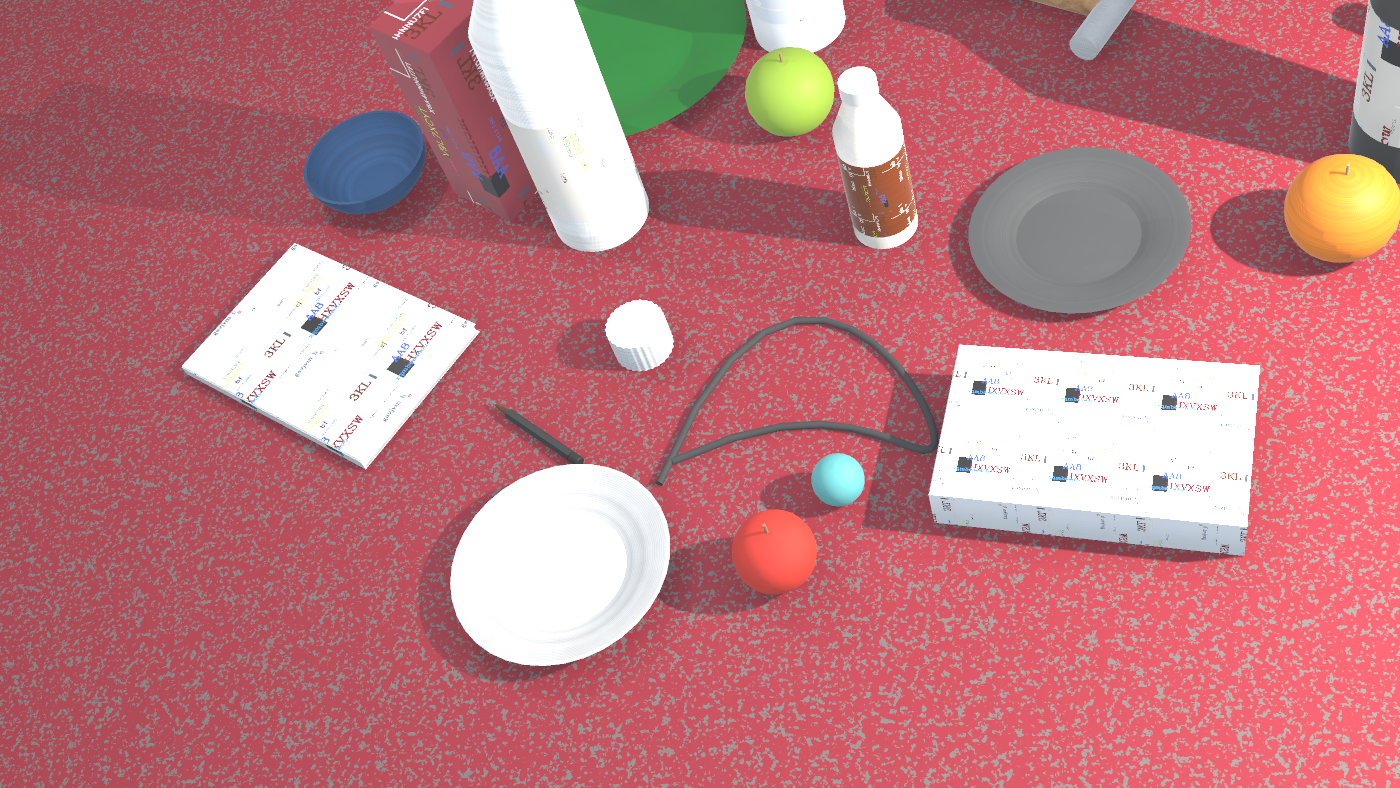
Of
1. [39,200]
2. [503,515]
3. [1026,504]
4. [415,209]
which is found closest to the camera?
[1026,504]

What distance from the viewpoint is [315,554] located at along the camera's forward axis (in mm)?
1280

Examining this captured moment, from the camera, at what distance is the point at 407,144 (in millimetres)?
1517

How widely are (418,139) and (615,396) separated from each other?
369 mm

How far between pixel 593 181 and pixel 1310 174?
1.863ft

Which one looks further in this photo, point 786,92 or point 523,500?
point 786,92

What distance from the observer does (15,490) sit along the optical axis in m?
1.396

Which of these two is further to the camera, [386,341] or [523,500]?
[386,341]

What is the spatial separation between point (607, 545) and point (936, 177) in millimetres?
434

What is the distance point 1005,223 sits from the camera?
1.304 m

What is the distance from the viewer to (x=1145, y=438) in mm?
1121

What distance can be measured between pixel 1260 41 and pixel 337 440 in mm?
862

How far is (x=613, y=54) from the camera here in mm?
1543

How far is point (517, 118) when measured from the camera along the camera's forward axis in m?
1.279

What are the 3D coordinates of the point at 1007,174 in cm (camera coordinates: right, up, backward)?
(25.8, 18.4, -132.7)

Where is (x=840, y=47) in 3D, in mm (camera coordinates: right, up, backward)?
(132, 325, -1482)

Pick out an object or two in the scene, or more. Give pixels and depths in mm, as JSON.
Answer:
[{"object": "bowl", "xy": [366, 162], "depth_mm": 1531}, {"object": "plate", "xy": [560, 564], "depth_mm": 1216}]

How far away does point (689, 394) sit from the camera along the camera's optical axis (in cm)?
128.8
